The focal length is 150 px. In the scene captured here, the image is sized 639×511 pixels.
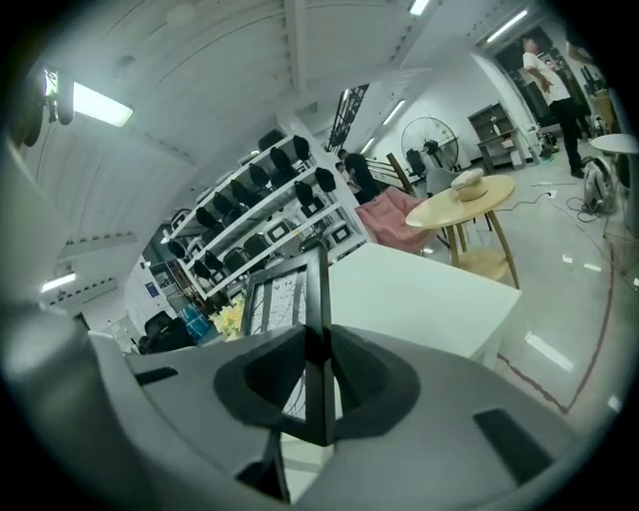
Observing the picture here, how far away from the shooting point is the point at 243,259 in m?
1.638

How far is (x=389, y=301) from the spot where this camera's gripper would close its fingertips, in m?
0.237

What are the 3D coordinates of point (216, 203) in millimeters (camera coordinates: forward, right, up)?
(1287, -1021, 495)

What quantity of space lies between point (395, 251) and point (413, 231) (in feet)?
3.704

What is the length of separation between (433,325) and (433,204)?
0.826m

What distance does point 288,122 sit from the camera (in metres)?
1.678

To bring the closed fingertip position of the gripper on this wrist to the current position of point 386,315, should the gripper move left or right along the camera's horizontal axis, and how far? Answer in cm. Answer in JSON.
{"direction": "right", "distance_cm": 13.4}

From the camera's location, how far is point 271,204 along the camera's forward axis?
5.059ft

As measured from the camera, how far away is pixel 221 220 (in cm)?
153.9

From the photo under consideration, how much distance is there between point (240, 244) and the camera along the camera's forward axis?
80.82 inches

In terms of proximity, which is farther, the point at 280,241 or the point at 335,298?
the point at 280,241

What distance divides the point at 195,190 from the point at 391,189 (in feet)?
10.000

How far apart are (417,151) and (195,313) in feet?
25.288

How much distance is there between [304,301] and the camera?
12.5cm

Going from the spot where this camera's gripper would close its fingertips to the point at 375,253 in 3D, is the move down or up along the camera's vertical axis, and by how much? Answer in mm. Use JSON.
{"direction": "up", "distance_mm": 52}

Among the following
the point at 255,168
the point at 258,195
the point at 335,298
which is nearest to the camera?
the point at 335,298

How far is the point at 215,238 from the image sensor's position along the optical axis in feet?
5.062

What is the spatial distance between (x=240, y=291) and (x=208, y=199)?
1.169 meters

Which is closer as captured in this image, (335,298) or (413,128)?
(335,298)

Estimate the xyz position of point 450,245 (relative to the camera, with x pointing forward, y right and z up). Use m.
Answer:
(0.647, 0.698, 0.041)

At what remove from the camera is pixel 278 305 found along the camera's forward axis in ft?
0.441

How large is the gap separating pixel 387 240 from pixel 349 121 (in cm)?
505.2

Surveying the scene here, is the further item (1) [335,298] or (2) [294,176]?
(2) [294,176]

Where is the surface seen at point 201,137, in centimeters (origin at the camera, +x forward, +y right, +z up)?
(142.9, -161.0, 158.4)

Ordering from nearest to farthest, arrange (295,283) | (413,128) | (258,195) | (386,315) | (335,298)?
(295,283) → (386,315) → (335,298) → (258,195) → (413,128)

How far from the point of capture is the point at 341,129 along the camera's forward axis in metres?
4.557

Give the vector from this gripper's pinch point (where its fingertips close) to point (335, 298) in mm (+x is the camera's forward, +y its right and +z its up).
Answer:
(315, 56, -80)
